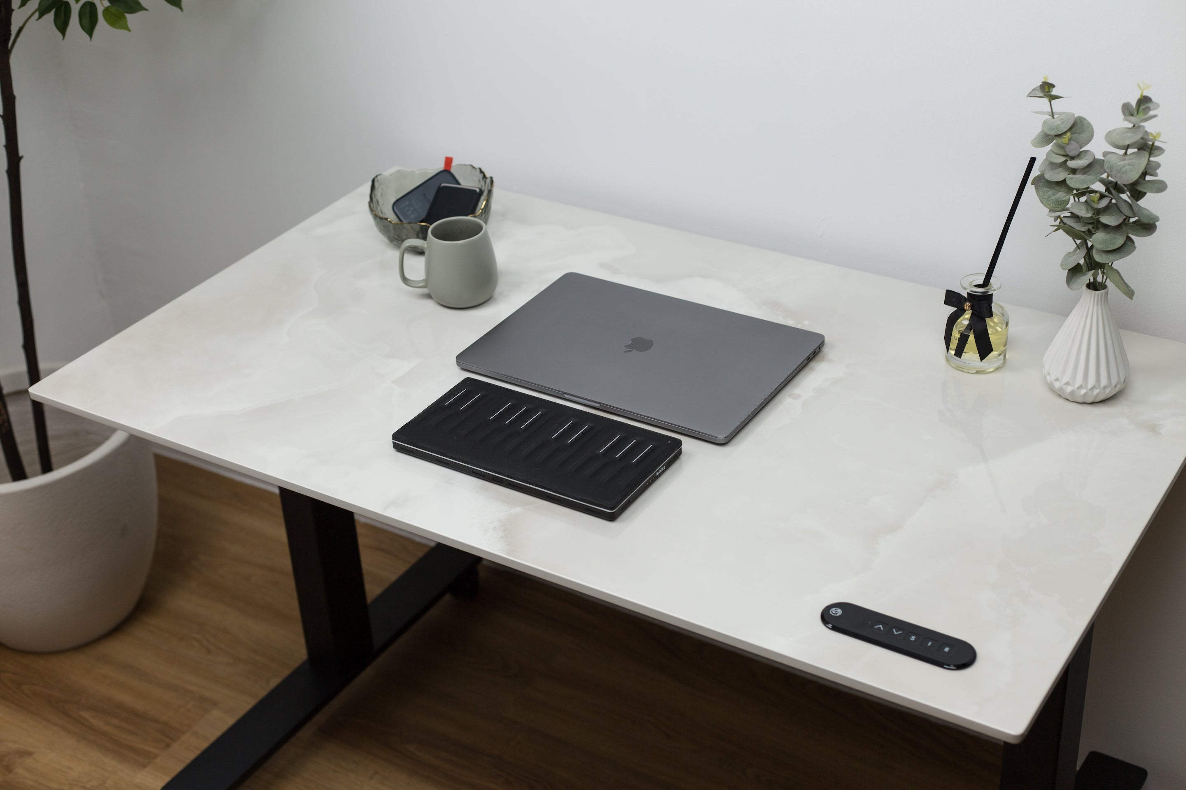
dist the ceramic mug near (x=456, y=262) to pixel (x=1184, y=391): 0.86 m
depth of the black reed stick: 1.89 m
camera range to the ceramic mug: 2.03 m
depth reading for the white ribbed vase: 1.87 m
measured depth of the laptop: 1.98 m
camera-to-pixel (x=1183, y=671) distance: 2.25 m
